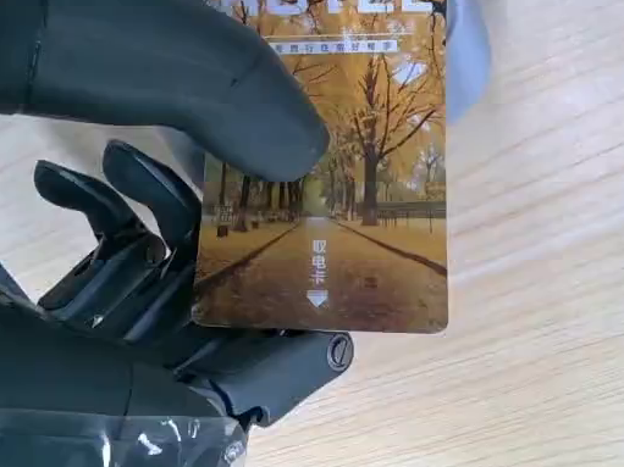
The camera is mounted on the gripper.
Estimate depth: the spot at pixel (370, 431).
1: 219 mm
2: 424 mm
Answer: 1
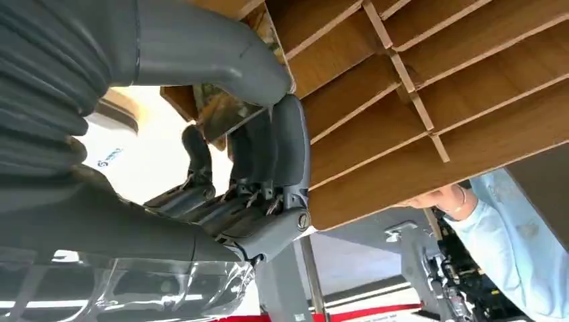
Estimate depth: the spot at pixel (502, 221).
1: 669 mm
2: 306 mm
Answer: 1
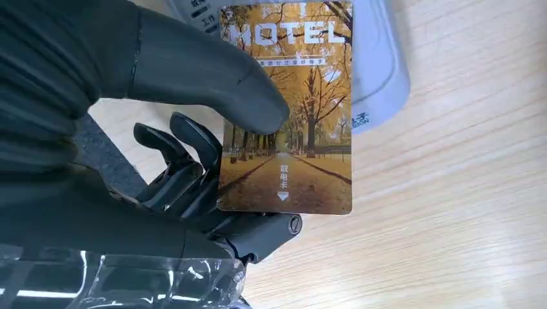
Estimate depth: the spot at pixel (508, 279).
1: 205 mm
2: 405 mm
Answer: 1
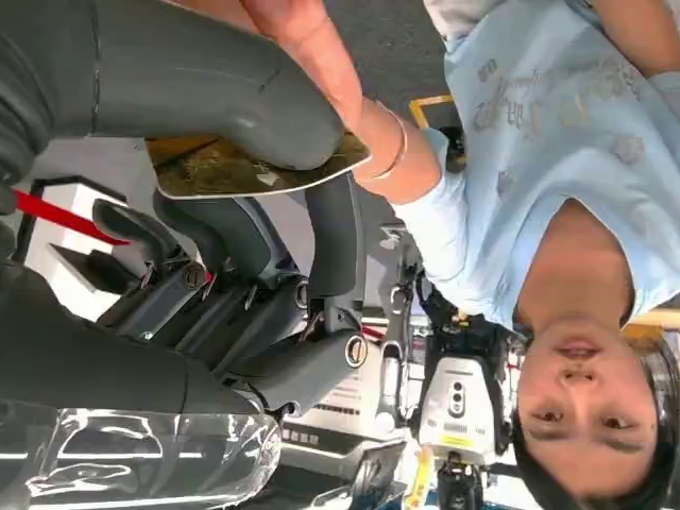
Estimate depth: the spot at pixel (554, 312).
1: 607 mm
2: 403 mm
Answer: 1
